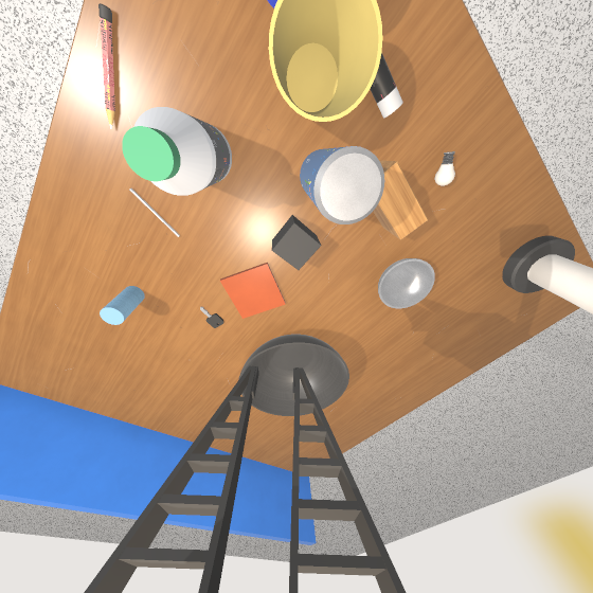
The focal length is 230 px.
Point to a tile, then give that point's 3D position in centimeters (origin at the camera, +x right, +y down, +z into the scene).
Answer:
[253,290], at (-6.5, -0.9, 35.4)

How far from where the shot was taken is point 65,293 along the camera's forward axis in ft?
1.122

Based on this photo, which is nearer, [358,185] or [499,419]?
[358,185]

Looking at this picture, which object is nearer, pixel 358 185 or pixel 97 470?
pixel 358 185

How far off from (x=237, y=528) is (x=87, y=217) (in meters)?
0.655

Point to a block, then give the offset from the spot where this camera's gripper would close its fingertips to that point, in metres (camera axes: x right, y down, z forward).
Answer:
(398, 203), offset (0.122, -0.141, 0.128)

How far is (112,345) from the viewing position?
39.8cm

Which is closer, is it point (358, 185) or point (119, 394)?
point (358, 185)

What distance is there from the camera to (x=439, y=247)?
1.133 ft

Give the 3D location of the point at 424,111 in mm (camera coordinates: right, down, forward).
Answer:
(141, -205, 259)

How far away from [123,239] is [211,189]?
0.139 meters

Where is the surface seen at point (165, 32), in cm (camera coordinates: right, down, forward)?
(-12.0, -24.2, 21.4)

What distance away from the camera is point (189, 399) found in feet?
1.593

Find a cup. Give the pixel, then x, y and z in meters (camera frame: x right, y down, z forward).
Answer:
[325,54], at (0.028, -0.235, 0.226)

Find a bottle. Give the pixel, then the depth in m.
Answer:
[177, 153], 0.156 m

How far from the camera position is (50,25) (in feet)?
2.152

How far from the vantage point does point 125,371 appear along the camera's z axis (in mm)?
431

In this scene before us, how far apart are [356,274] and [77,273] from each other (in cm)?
40.0

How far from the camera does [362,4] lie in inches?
6.49

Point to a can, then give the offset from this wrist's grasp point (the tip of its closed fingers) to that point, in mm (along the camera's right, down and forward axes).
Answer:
(343, 182), offset (45, -122, 41)

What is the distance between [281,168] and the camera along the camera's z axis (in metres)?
0.278

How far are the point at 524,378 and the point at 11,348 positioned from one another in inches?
99.50

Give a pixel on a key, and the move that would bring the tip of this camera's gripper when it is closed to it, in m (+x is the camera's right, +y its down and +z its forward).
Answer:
(213,319), offset (-0.124, -0.003, 0.254)
